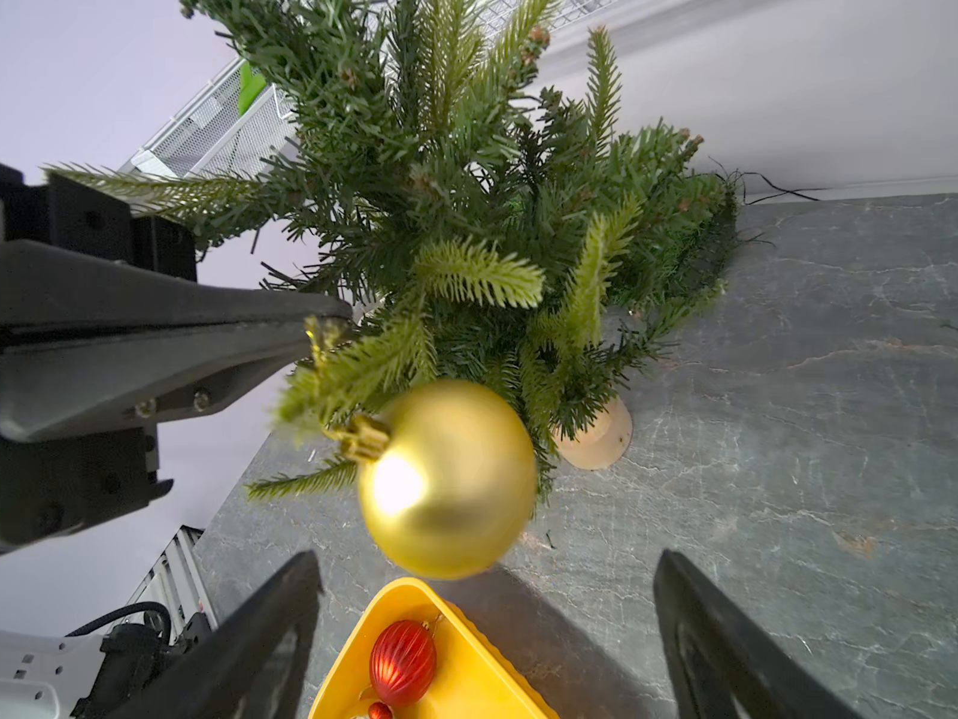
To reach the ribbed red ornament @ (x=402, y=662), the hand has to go left.
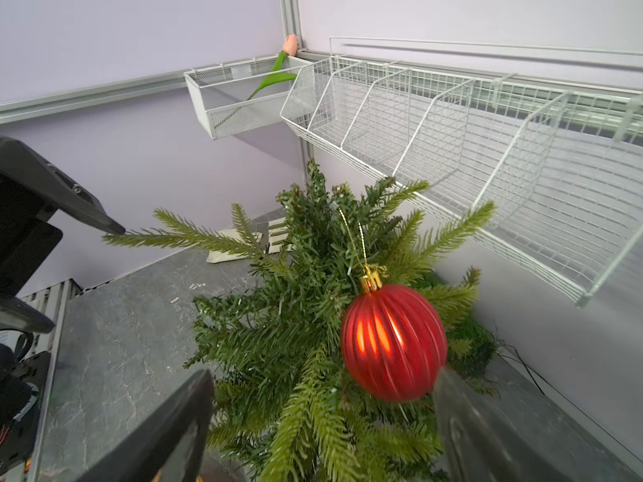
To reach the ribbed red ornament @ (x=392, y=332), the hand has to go right.
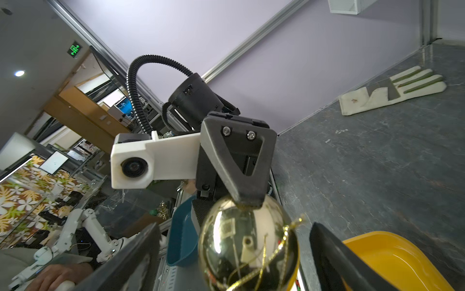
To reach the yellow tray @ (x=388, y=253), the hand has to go right.
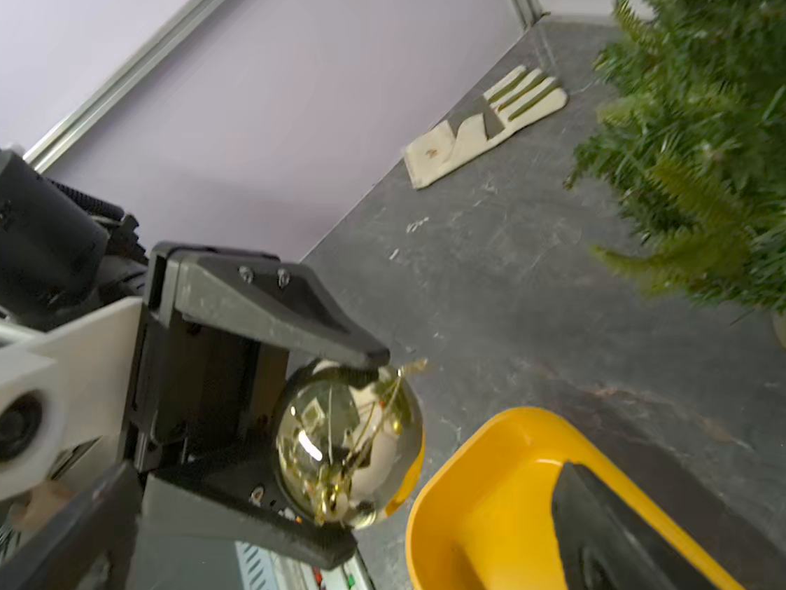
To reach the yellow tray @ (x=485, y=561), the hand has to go right.
